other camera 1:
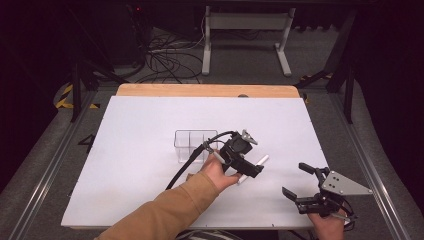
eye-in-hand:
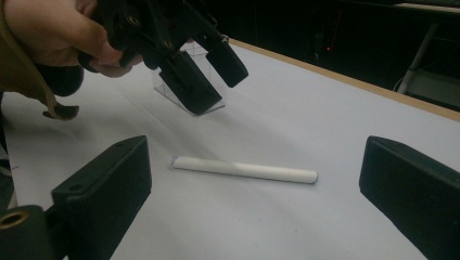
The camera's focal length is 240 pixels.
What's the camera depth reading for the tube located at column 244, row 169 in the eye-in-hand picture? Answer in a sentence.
The tube located at column 244, row 169 in the eye-in-hand picture appears at a camera distance of 9.4 inches.
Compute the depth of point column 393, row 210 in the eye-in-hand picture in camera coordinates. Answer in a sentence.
Point column 393, row 210 in the eye-in-hand picture appears at a camera distance of 3.1 inches.
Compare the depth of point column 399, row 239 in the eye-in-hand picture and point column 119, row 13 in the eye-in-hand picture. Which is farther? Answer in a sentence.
Comparing how far point column 399, row 239 in the eye-in-hand picture and point column 119, row 13 in the eye-in-hand picture are from the camera, the farther is point column 399, row 239 in the eye-in-hand picture.
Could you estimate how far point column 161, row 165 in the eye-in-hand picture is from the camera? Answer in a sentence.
The camera is separated from point column 161, row 165 in the eye-in-hand picture by 9.6 inches.
